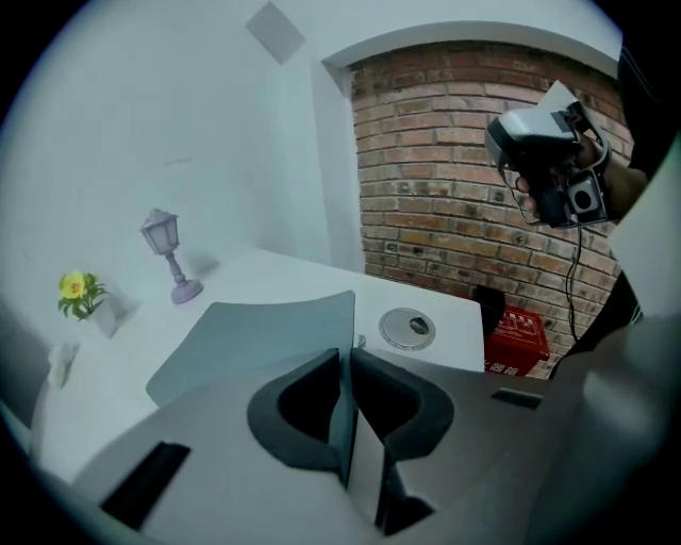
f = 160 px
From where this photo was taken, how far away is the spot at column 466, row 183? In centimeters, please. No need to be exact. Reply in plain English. The distance between the lens and the spot at column 466, row 183 is 39 centimeters.
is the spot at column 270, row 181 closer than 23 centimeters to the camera nope
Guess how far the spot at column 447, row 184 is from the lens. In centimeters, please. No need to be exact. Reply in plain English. The estimated depth of the spot at column 447, row 184 from the camera is 42 centimeters.
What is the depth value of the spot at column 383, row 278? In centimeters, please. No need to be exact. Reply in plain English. The estimated depth of the spot at column 383, row 278 from the camera is 72 centimeters.
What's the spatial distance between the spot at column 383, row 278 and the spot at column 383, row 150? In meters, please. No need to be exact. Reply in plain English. The distance of the spot at column 383, row 278 from the spot at column 383, row 150 is about 0.52 meters.
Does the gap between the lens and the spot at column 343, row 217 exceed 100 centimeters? nope
